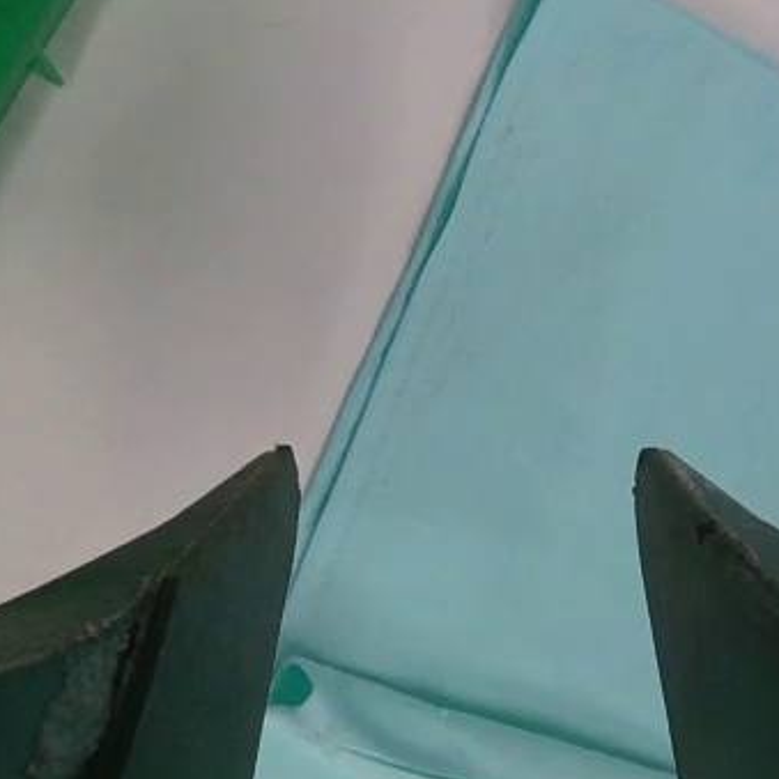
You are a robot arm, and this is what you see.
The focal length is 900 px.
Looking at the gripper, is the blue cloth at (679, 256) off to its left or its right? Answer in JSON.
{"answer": "right"}
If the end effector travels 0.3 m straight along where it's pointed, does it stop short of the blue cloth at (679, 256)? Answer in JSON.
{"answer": false}
